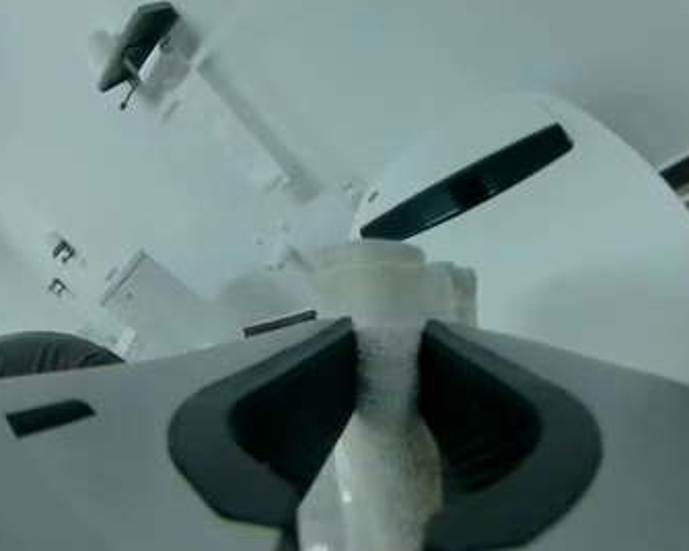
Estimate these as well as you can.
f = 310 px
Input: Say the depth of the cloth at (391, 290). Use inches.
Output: The cloth at (391, 290) sits about 4.3 in away.
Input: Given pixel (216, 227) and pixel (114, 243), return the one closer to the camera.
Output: Pixel (216, 227), by the look of it.
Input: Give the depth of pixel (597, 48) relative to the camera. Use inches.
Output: Roughly 13.8 in.
